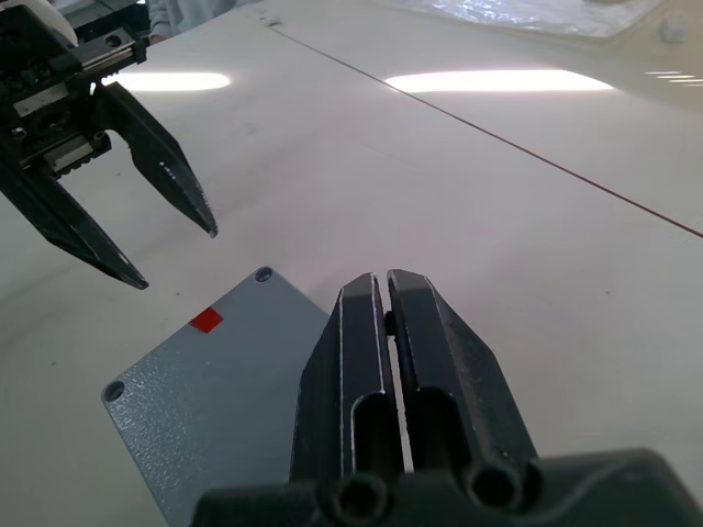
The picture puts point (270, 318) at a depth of 142 millimetres.
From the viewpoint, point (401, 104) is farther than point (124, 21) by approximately 182 millimetres.
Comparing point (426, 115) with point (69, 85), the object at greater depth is point (426, 115).
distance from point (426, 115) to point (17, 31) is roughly 261 millimetres
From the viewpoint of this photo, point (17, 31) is 152 millimetres away.
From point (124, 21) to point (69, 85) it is 38 millimetres.
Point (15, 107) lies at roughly 148 millimetres from the camera.
